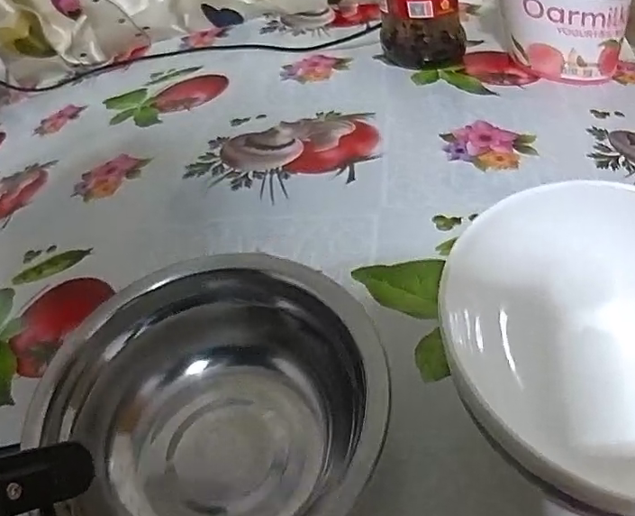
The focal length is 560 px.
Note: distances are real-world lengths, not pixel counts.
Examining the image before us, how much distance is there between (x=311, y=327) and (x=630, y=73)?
0.359 m

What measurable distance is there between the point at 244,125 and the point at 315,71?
0.091 m

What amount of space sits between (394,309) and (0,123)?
517mm

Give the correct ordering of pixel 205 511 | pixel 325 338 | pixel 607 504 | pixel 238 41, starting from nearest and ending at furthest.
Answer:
pixel 607 504 → pixel 205 511 → pixel 325 338 → pixel 238 41

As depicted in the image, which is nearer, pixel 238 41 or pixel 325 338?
pixel 325 338

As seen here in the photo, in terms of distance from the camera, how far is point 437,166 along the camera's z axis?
0.992 ft

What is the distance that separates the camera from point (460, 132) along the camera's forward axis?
0.327 metres

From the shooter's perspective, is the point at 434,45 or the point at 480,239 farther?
the point at 434,45

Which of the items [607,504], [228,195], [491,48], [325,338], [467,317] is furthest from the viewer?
[491,48]

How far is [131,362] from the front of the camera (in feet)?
0.641

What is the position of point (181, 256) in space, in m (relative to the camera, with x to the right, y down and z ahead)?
(-0.069, -0.002, 0.281)

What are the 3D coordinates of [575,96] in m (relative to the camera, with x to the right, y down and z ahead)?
(0.179, -0.123, 0.352)

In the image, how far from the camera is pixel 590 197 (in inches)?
6.45

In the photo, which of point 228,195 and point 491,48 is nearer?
point 228,195

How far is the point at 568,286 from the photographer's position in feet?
0.534

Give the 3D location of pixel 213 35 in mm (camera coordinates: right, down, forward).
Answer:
(-99, -235, 538)

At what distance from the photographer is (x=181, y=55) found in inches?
20.43

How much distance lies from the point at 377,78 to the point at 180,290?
0.265 metres

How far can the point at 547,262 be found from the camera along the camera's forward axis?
163 millimetres

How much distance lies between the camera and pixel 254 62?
46.4cm

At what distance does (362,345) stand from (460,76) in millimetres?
288

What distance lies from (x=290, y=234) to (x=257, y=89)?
187 millimetres

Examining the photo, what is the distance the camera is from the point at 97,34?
1.786ft
